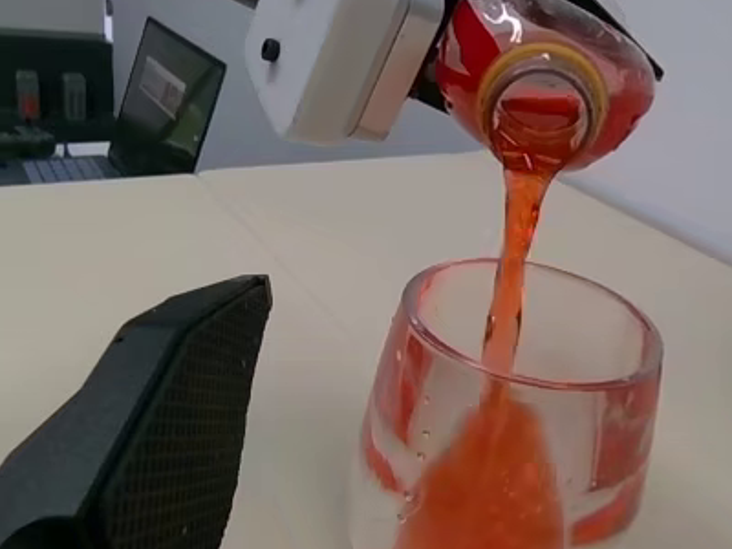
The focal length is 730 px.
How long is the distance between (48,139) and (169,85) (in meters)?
0.19

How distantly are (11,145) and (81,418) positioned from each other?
1.00 meters

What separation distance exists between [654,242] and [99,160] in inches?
27.85

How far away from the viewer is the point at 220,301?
0.09 m

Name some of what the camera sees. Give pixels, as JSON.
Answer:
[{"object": "small clear rounded plastic bottle", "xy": [546, 85]}]

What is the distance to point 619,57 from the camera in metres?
0.16

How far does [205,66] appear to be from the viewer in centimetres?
85.7

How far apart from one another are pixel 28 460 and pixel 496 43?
132 millimetres

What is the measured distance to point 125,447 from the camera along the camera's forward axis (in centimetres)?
6.4

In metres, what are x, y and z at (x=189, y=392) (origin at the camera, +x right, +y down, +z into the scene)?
(-0.017, 0.012, 0.075)

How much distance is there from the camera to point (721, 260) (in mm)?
655

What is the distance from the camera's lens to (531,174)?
6.98 inches

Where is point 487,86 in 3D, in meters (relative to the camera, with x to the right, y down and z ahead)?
(0.028, -0.044, 0.164)

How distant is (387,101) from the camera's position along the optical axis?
0.17m

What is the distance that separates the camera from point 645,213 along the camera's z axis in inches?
27.97
